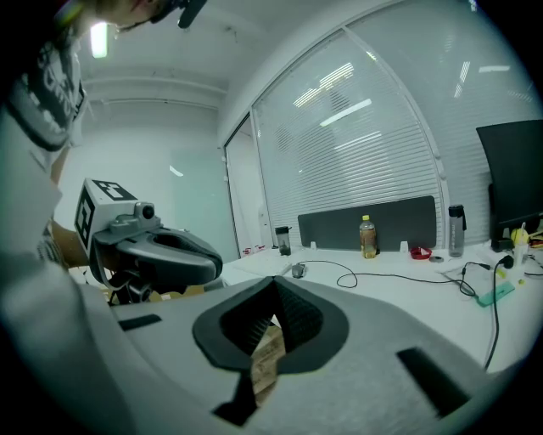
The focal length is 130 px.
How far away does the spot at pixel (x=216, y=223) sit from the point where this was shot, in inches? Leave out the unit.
72.0
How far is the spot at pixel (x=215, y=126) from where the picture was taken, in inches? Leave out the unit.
78.8
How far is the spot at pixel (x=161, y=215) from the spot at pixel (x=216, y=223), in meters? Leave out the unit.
0.805
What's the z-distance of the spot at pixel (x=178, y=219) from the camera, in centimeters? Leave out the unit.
155.8
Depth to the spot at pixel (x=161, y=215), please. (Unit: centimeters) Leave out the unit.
144.1
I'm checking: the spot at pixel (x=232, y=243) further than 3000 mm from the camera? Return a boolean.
false
